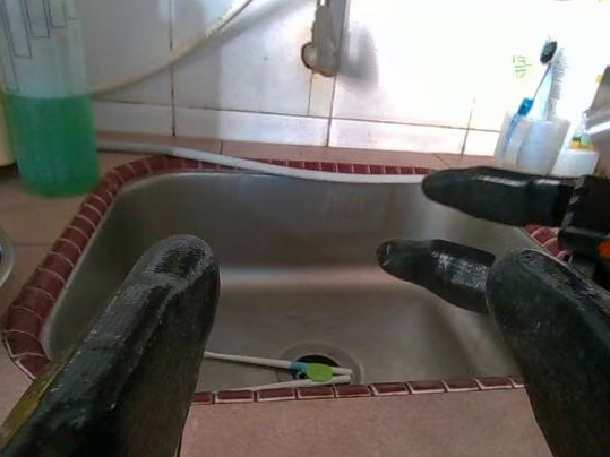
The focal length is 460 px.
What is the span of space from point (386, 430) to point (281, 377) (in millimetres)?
247

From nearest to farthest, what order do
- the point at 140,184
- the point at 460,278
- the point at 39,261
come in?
the point at 460,278, the point at 39,261, the point at 140,184

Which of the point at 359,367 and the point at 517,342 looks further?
the point at 359,367

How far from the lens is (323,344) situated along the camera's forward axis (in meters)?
0.476

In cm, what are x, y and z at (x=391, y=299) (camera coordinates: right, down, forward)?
(10.4, 8.5, 54.3)

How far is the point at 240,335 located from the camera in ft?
1.548

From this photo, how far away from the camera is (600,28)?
1.609 feet

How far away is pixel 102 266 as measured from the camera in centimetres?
35.4

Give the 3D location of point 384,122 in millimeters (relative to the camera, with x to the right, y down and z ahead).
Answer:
(100, -133, 570)

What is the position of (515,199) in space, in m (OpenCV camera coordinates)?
(0.106, -0.014, 0.223)

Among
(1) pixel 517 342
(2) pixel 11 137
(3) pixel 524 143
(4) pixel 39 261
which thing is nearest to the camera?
(1) pixel 517 342

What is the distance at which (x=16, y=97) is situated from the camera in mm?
335

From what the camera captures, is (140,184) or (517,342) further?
(140,184)

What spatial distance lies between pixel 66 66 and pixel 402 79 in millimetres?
365

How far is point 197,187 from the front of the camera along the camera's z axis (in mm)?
477

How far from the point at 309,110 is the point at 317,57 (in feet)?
0.303

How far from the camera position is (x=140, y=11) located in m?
0.479

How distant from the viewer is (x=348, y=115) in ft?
1.836

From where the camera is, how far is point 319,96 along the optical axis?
0.544 m

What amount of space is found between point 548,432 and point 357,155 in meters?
0.487

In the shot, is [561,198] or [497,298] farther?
[561,198]

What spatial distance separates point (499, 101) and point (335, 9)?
242 millimetres
